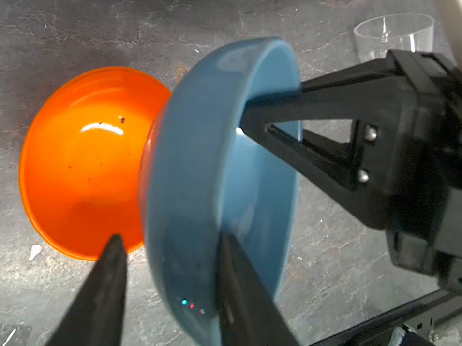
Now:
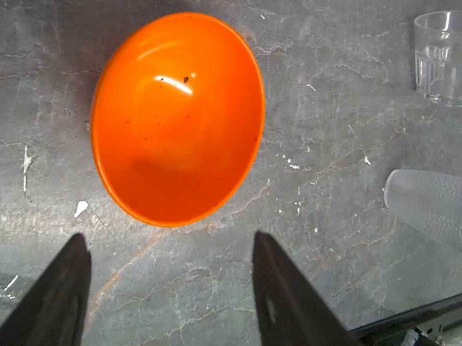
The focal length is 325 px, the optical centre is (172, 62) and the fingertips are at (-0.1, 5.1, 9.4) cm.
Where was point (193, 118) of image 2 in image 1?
[131, 154]
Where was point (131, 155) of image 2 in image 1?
[70, 199]
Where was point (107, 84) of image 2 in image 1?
[35, 140]
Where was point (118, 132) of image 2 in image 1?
[54, 181]
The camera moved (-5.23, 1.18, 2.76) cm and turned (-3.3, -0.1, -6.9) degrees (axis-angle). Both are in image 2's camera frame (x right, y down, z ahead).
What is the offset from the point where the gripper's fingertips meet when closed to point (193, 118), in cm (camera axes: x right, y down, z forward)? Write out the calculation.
Same point in image 1: (131, 154)
Lens distortion: small
Without the rotation = (131, 154) rotated by (3.3, 0.1, 6.9) degrees = (123, 129)
Disparity in x = 123 − 193 = -70 px
Pixels from centre = 123 − 172 = -49 px
Depth = (focal length × move right − pixels from centre × move ahead) ÷ disparity = (325 × (-5.23) − (-49) × 2.76) ÷ (-70) = (-1699.75 − (-135.24)) ÷ (-70) = -1564.51 ÷ (-70) = 22.4 cm
Right of the camera ≈ 1.4 cm
Down from the camera ≈ 3.6 cm
From the fingertips = (right, down, depth) − fingertips = (1.4, 3.6, 22.4) − (-0.1, 5.1, 9.4) = (1.5, -1.5, 13.0) cm
If I closed now, would that point be between the fingertips? no
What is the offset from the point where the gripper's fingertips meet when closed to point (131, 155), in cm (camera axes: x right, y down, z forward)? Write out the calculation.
Same point in image 1: (70, 199)
Lens distortion: small
Without the rotation = (70, 199) rotated by (3.3, 0.1, 6.9) degrees = (58, 165)
Disparity in x = 58 − 131 = -73 px
Pixels from centre = 58 − 172 = -114 px
Depth = (focal length × move right − pixels from centre × move ahead) ÷ disparity = (325 × (-5.23) − (-114) × 2.76) ÷ (-73) = (-1699.75 − (-314.64)) ÷ (-73) = -1385.11 ÷ (-73) = 19.0 cm
Right of the camera ≈ -2.4 cm
Down from the camera ≈ 5.1 cm
From the fingertips = (right, down, depth) − fingertips = (-2.4, 5.1, 19.0) − (-0.1, 5.1, 9.4) = (-2.3, 0.0, 9.6) cm
If I closed now, would that point be between the fingertips? no
